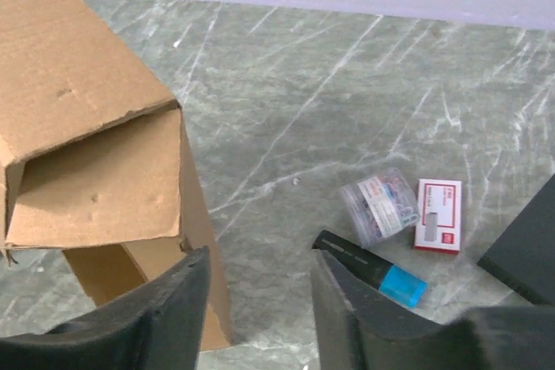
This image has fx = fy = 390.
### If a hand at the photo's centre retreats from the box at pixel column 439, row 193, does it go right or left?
Left

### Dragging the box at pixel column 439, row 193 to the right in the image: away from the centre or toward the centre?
Away from the centre

